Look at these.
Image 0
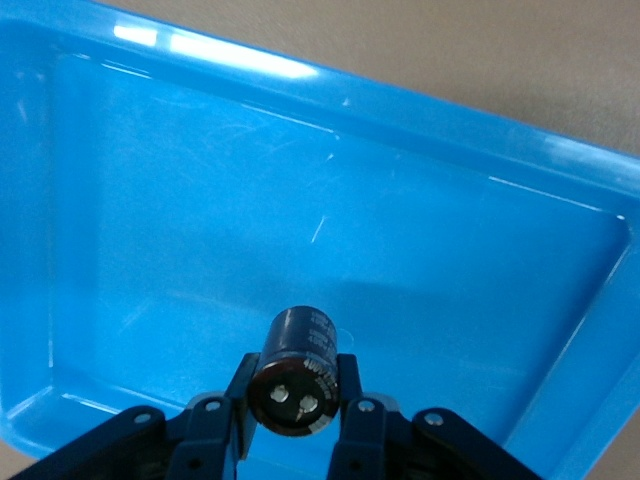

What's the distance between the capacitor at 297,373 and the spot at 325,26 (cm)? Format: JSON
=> {"result_cm": 14.3}
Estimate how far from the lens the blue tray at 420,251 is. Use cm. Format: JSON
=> {"result_cm": 19.6}
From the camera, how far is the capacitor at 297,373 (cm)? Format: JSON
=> {"result_cm": 12.5}
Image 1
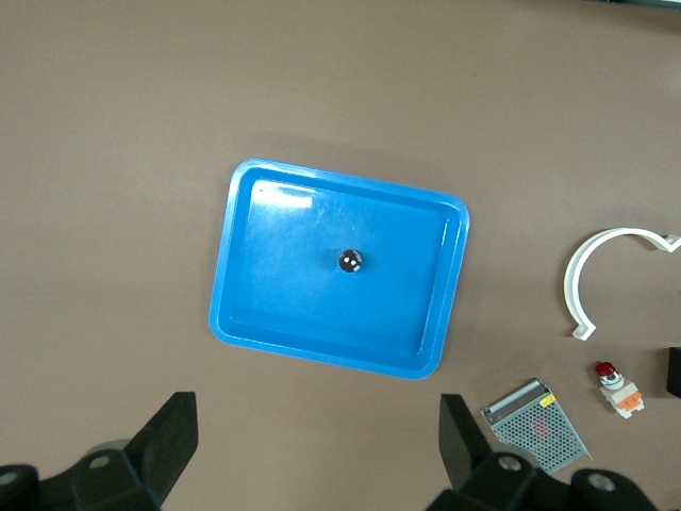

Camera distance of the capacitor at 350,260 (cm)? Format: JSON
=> {"result_cm": 54.8}
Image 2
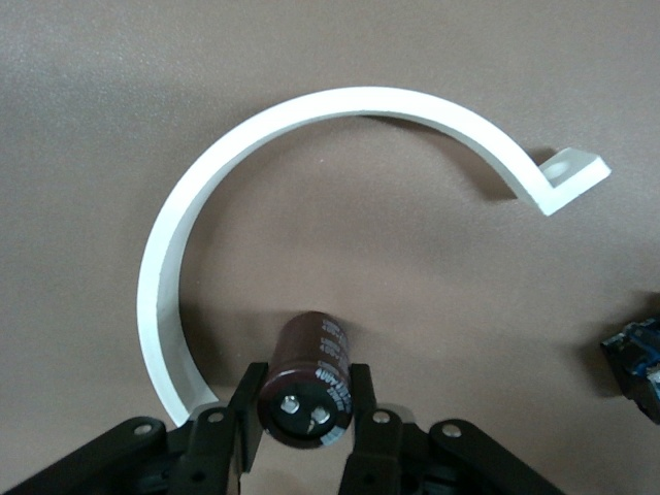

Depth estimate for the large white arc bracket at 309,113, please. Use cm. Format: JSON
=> {"result_cm": 12.4}
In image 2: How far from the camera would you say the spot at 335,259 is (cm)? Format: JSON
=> {"result_cm": 16.0}
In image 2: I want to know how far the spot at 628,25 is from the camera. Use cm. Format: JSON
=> {"result_cm": 14.3}
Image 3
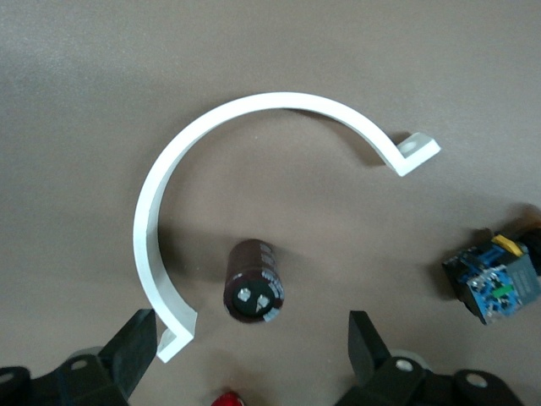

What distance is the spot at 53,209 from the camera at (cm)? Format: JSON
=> {"result_cm": 18.7}
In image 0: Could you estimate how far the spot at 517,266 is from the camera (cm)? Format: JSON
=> {"result_cm": 19.3}
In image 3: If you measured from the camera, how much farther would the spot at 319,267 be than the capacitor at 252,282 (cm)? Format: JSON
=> {"result_cm": 5.2}
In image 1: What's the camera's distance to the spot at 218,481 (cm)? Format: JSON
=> {"result_cm": 63.8}
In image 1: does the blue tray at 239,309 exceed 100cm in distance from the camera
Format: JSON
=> {"result": false}
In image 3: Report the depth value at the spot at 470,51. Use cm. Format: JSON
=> {"result_cm": 18.2}
